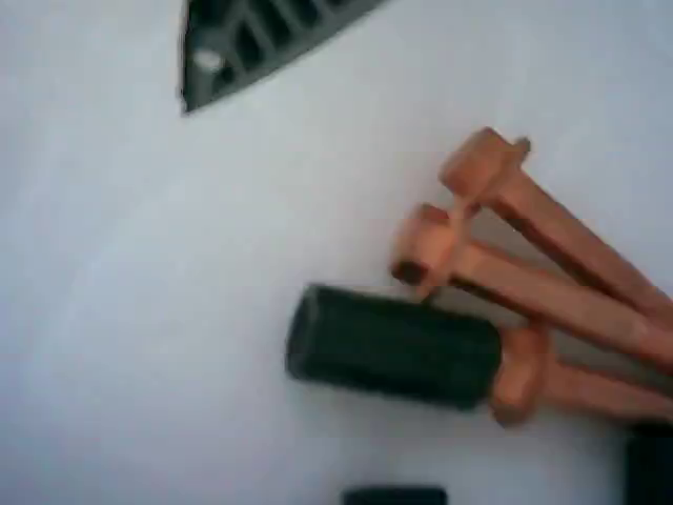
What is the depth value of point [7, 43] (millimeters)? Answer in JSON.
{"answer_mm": 187}
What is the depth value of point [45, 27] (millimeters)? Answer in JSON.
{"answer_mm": 186}
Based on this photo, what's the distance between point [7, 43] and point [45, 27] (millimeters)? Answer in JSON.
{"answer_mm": 17}
